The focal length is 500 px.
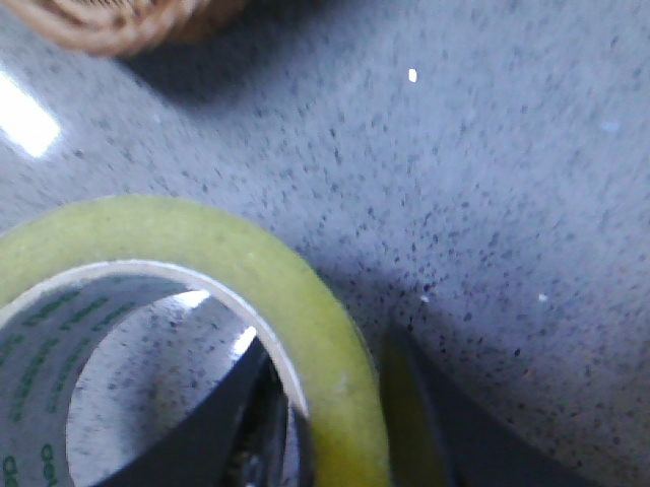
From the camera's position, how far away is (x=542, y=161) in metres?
0.20

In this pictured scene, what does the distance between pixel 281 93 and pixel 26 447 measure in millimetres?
157

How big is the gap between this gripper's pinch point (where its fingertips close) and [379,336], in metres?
0.07

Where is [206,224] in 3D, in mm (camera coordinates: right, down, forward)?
(-21, -1, 92)

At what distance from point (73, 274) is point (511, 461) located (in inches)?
2.97

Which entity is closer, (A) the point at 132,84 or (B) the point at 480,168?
(B) the point at 480,168

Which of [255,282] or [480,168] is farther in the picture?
[480,168]

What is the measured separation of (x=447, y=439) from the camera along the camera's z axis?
2.79 inches

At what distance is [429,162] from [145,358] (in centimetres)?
13.7

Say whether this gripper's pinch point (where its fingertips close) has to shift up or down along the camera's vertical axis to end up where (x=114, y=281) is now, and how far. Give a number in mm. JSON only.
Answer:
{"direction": "up", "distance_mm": 22}

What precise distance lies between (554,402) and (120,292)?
14.8cm

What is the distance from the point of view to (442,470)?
2.51 inches

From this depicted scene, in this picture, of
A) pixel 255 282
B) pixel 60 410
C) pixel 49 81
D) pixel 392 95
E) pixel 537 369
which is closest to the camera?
pixel 255 282

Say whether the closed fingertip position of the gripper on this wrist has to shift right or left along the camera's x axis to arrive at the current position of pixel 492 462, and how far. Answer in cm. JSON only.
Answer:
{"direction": "right", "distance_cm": 1.9}

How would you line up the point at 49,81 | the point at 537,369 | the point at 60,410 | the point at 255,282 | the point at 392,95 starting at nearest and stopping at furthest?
the point at 255,282 → the point at 60,410 → the point at 537,369 → the point at 392,95 → the point at 49,81

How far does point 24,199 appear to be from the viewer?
0.720 feet

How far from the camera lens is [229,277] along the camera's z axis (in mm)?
89

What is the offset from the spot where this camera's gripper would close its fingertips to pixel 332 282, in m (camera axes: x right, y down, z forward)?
(0.001, -0.012, 0.078)

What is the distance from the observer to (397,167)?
0.664ft

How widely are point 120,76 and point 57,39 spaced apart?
0.223 ft

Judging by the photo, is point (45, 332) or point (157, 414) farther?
point (157, 414)

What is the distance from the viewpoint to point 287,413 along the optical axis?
0.365 ft

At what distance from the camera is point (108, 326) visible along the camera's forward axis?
5.02 inches

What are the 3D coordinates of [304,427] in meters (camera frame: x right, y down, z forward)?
(-0.003, 0.034, 0.088)

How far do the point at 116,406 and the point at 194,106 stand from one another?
12.7cm

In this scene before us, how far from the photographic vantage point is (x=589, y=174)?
0.19 meters

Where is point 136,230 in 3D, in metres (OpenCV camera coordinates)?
(-0.033, 0.000, 0.090)
